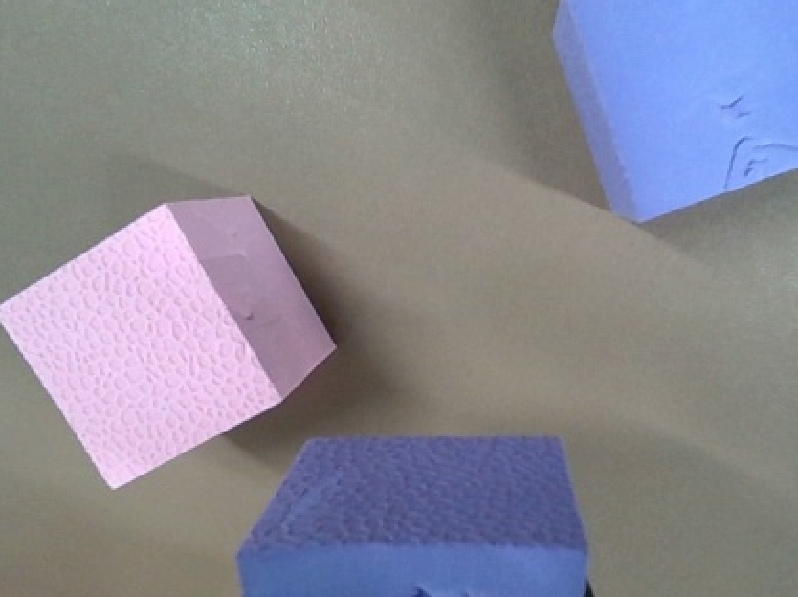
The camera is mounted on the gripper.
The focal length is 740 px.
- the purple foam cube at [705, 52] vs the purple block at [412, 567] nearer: purple block
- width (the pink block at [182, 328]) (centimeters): 8.0
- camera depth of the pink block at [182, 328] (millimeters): 199
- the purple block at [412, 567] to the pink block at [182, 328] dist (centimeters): 11.0
